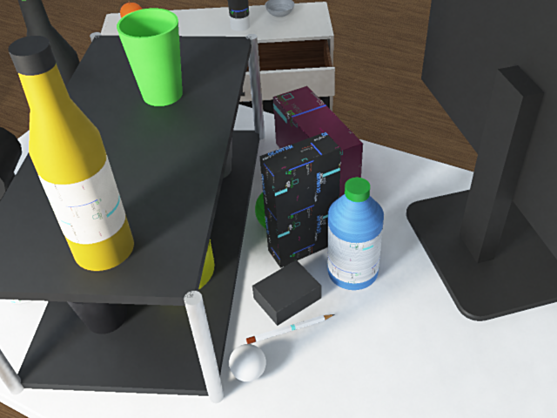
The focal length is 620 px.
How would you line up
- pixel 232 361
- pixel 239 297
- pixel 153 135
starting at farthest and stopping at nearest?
pixel 239 297 > pixel 153 135 > pixel 232 361

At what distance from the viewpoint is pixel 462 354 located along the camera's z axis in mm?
744

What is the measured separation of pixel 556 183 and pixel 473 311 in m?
0.204

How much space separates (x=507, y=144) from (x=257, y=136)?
462 millimetres

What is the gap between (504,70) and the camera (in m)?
0.676

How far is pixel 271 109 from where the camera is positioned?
209.9cm

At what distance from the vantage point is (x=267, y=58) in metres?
1.939

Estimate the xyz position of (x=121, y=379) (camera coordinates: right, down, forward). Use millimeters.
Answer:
(-183, 198, 732)

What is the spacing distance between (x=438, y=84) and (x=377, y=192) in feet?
0.604

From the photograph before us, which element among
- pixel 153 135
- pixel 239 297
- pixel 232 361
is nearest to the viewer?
pixel 232 361

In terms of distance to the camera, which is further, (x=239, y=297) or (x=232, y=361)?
(x=239, y=297)

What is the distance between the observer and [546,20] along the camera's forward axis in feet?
2.023

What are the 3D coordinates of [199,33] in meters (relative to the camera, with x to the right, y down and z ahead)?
(-0.236, -0.526, 1.874)

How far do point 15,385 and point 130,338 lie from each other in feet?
0.448

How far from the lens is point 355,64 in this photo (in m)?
2.668

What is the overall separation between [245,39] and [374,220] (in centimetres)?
35.9

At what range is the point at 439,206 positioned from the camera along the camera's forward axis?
909 mm

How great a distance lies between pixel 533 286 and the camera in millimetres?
798

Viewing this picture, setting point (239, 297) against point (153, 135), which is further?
point (239, 297)

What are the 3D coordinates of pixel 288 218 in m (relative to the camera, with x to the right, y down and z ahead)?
(0.013, 0.012, 0.795)

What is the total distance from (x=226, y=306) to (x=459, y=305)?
298 mm

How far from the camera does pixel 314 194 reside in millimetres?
790
